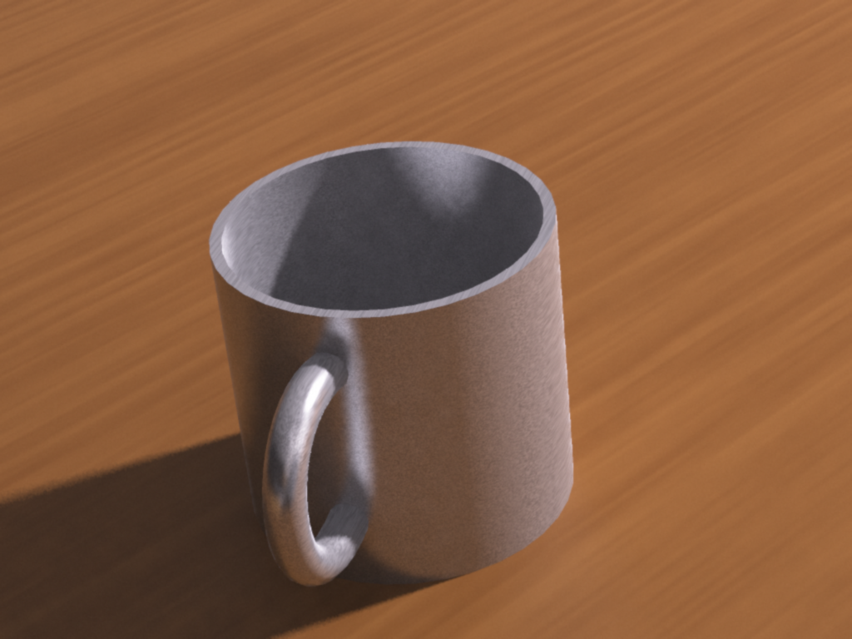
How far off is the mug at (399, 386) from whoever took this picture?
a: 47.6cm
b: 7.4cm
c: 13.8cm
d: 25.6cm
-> a
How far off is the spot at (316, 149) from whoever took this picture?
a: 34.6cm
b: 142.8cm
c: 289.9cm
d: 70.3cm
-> d
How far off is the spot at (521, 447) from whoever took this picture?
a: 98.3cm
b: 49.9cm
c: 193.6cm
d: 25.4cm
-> b
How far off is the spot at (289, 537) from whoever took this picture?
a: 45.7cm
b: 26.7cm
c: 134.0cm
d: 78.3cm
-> a
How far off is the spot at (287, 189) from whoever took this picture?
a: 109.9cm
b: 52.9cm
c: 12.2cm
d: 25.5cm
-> b
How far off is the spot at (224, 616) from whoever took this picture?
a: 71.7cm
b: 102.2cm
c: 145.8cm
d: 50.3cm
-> d
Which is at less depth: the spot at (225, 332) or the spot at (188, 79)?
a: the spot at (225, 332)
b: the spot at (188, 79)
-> a
